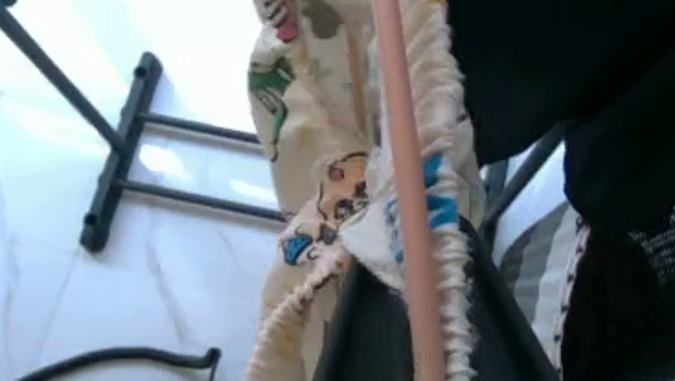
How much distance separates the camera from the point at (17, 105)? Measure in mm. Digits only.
1004
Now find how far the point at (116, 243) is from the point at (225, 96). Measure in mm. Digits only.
300
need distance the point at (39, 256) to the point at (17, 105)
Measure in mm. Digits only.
249
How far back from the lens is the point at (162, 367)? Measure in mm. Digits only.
951
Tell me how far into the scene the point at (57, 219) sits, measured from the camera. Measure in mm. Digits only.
984
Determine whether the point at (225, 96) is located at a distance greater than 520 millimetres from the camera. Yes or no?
Yes.
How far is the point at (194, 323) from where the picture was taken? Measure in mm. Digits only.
969
